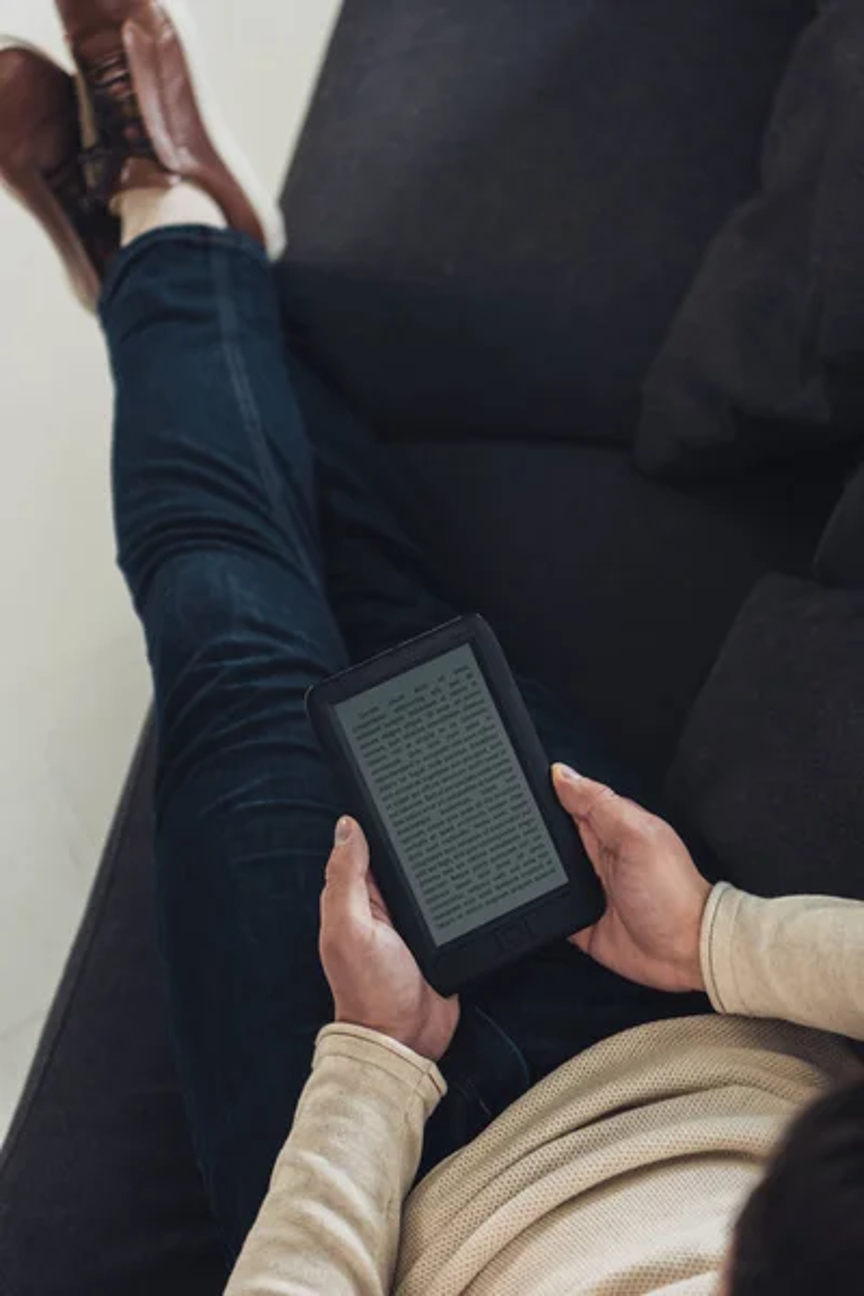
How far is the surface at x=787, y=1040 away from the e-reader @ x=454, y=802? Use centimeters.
19.3 cm.

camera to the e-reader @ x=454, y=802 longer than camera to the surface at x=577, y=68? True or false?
False.

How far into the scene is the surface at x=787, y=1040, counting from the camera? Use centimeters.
111.6 cm.

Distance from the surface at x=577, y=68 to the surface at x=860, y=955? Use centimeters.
64.1 cm.

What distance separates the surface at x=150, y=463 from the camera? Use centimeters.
133.8 cm.

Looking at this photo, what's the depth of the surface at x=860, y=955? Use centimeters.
105.7 cm.

